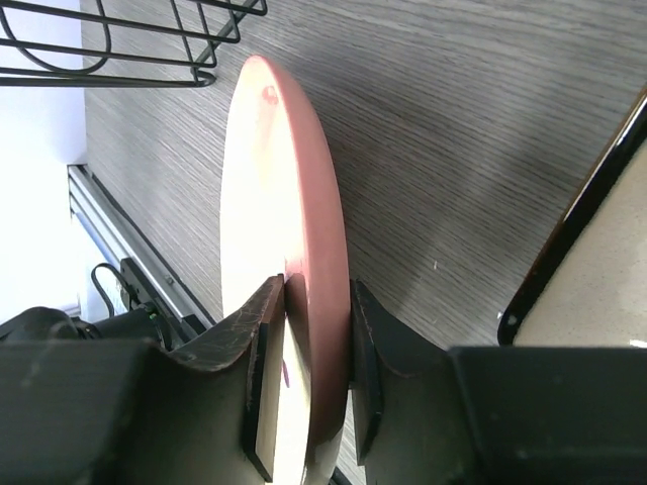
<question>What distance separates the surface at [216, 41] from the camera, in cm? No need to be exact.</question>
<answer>24 centimetres.</answer>
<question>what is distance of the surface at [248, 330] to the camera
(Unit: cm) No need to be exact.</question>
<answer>9 centimetres.</answer>
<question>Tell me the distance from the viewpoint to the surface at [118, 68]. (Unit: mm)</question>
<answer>380 millimetres.</answer>
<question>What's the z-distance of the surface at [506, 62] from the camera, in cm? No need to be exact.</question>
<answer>14 centimetres.</answer>
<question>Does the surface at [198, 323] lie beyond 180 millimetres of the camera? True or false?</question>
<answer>True.</answer>
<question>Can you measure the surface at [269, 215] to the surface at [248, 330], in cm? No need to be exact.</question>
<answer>12 centimetres.</answer>
